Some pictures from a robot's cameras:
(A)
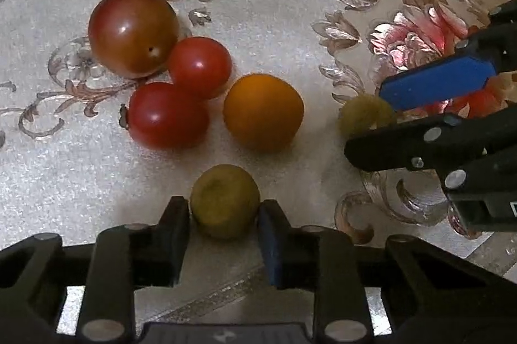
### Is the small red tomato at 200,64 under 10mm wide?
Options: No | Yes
No

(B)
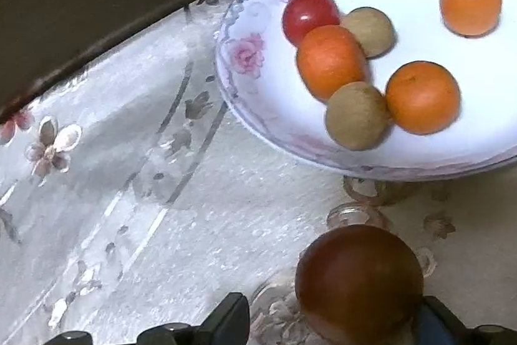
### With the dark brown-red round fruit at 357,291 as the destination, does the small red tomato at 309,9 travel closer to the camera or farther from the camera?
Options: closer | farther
closer

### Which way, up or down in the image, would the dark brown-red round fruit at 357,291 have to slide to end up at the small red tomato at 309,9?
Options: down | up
up

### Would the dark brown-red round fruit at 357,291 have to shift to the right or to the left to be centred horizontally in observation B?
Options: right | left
left

